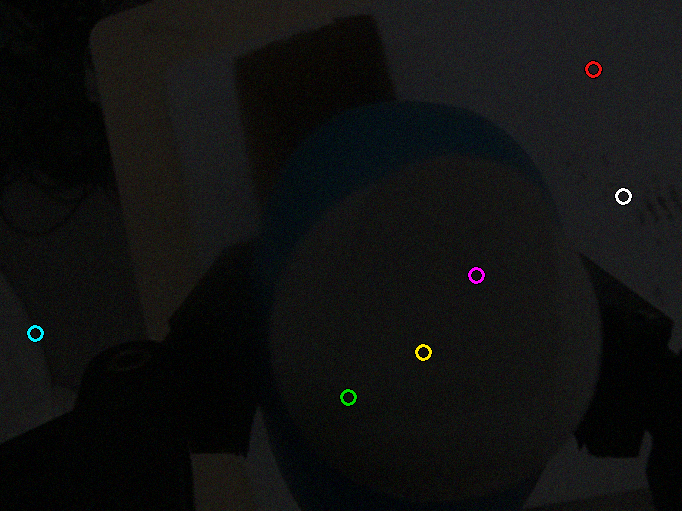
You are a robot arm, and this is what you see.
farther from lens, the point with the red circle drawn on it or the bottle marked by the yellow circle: the point with the red circle drawn on it
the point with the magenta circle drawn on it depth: 6.4 cm
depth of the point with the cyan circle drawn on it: 125.8 cm
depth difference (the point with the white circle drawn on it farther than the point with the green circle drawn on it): 33.9 cm
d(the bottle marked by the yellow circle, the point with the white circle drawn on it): 42.3 cm
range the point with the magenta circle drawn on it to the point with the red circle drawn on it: 44.6 cm
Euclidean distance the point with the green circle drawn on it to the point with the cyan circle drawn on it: 146.2 cm
